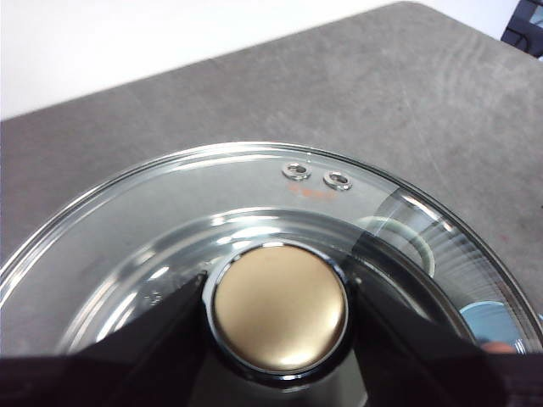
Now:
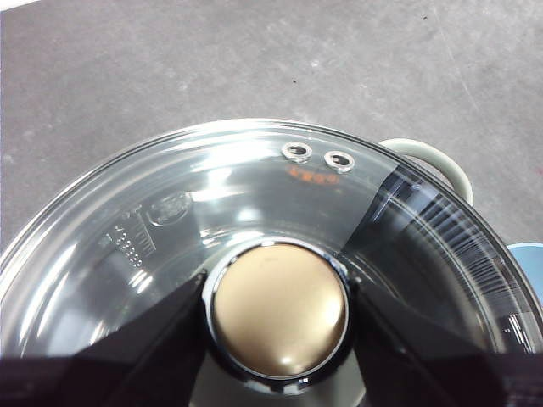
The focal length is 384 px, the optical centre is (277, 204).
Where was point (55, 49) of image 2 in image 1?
[88, 139]
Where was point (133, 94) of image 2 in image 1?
hidden
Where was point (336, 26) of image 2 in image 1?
[325, 117]
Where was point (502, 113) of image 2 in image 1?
[469, 188]
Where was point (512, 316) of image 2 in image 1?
hidden
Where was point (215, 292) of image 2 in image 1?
moved
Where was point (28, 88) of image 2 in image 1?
[64, 172]
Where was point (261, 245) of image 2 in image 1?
moved
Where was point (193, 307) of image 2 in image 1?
on the gripper
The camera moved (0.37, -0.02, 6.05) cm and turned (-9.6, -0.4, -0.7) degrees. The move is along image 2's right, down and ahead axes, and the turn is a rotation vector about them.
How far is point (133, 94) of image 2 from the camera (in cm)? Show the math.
In image 1: hidden, so can't triangulate
Estimated depth ≈ 40.5 cm
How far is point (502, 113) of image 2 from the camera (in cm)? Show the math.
In image 1: (469, 188)
Lens distortion: small
With the camera's turn undone = (469, 188) rotated by (9.6, 0.4, 0.7) degrees = (477, 125)
Shift in x = 477 - 502 = -25 px
Pixels from centre = 477 - 277 = 200 px
Depth = (focal length * move right - pixels from centre * move ahead) / shift = (384 * 0.37 - 200 * 6.05) / (-25) = (142.08 - 1210) / (-25) = -1067.92 / (-25) = 42.7 cm
